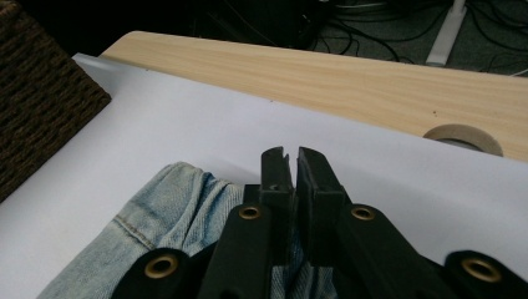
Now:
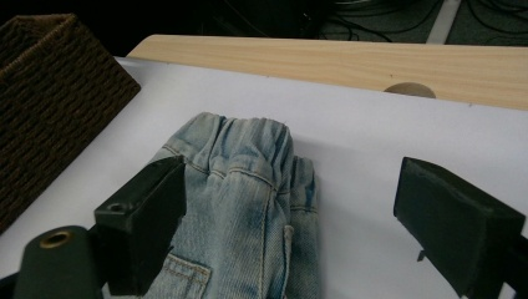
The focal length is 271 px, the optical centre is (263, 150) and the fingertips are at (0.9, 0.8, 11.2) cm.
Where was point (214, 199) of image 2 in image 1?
out of view
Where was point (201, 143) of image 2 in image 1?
[172, 216]
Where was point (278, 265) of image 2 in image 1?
out of view
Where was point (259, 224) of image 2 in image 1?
out of view
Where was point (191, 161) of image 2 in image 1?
[154, 245]
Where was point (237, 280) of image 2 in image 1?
out of view
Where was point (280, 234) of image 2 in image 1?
out of view
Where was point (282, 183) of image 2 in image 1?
out of view
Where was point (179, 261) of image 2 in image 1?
out of view
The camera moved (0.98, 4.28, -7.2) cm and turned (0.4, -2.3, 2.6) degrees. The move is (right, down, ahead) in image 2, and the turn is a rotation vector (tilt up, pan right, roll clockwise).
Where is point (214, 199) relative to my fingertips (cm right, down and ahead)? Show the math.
In image 1: out of view, so can't triangulate
Depth ≈ 17.0 cm
Right of the camera = (x − centre x) × depth / focal length = (214 − 263) × 17.0 / 271 = -3.1 cm
Down from the camera = (y − centre y) × depth / focal length = (199 − 150) × 17.0 / 271 = 3.1 cm
From the fingertips = (right, down, depth) − fingertips = (-3.1, 3.1, 17.0) − (0.9, 0.8, 11.2) = (-4.0, 2.3, 5.8) cm
Between the fingers? no
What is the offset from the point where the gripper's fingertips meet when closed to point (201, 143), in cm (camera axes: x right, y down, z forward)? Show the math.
In image 1: (172, 216)
Lens distortion: small
With the camera's turn undone = (172, 216) rotated by (-0.4, 2.3, -2.6) degrees = (187, 221)
Parallax in y = 221 − 143 = 78 px
Pixels from centre = 221 − 150 = 71 px
Depth = (focal length × move down − pixels from centre × move ahead) / parallax = (271 × 4.28 − 71 × (-7.2)) / 78 = (1159.88 − (-511.2)) / 78 = 1671.08 / 78 = 21.4 cm
Right of the camera = (x − centre x) × depth / focal length = (201 − 263) × 21.4 / 271 = -4.9 cm
Down from the camera = (y − centre y) × depth / focal length = (143 − 150) × 21.4 / 271 = -0.6 cm
From the fingertips = (right, down, depth) − fingertips = (-4.9, -0.6, 21.4) − (0.9, 0.8, 11.2) = (-5.8, -1.4, 10.2) cm
Between the fingers? no
